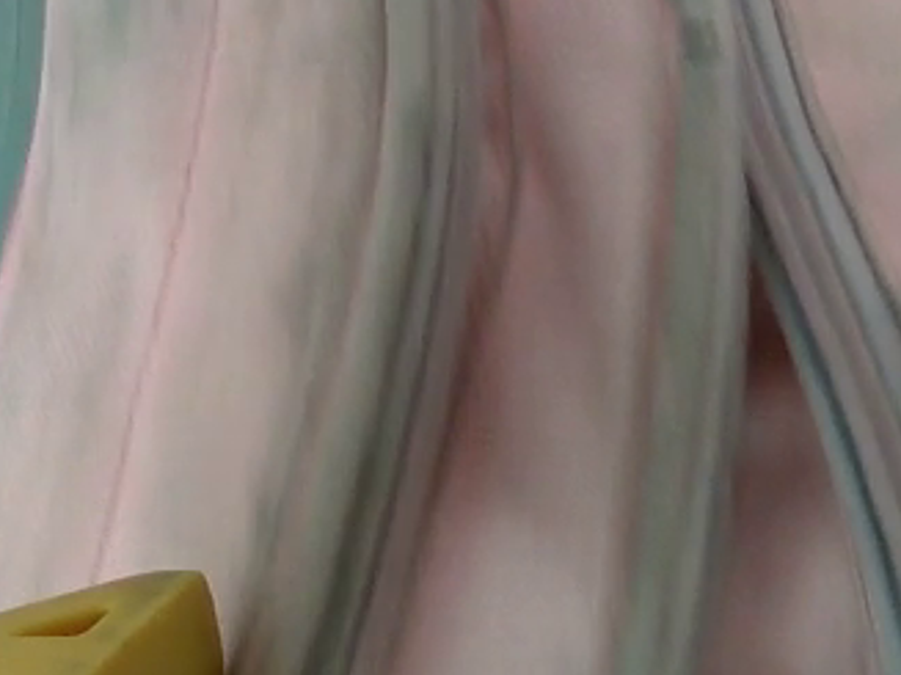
Please give the horizontal and the vertical move that line up the jaws with the bag @ (x=417, y=108). A rough figure will do. Answer: 0.02 m to the left / 0.04 m up
Robot, how far forward along the approach axis is the bag @ (x=417, y=108) from your fingertips? A rough figure will do. Answer: 0.03 m
